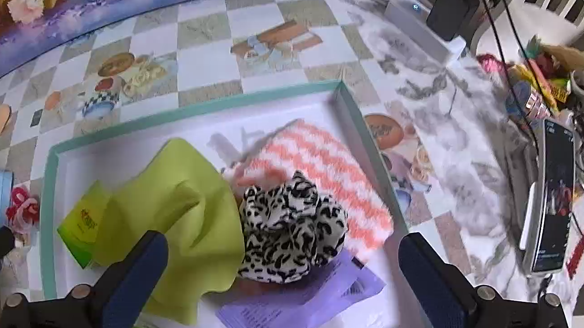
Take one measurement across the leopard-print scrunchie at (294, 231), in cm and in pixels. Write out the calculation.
Actual size ≈ 6.4 cm
Opposite edges: (242, 226), (347, 228)
Size in the image = √((347 - 242)² + (228 - 226)²) = 105 px
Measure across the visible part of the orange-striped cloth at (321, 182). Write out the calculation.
Actual size ≈ 11.5 cm
Opposite edges: (261, 147), (392, 225)
Size in the image = √((392 - 261)² + (225 - 147)²) = 152 px
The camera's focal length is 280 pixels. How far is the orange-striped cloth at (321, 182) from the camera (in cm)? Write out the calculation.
Distance from the camera = focal length × actual size / size in the image = 280 × 11.5 / 152 = 21.2 cm
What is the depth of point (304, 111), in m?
0.253
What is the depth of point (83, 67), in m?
0.288
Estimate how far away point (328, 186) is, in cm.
19.9
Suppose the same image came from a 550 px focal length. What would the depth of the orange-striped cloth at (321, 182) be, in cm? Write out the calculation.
Distance from the camera = focal length × actual size / size in the image = 550 × 11.5 / 152 = 41.6 cm
